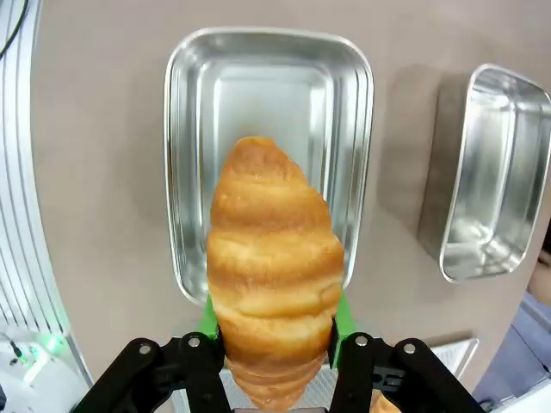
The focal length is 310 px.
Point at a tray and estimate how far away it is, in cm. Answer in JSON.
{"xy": [486, 182], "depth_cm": 27.6}
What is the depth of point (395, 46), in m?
0.224
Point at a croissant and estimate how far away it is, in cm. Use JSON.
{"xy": [276, 255], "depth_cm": 10.4}
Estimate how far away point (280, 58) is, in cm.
20.8
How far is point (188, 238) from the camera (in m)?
0.231
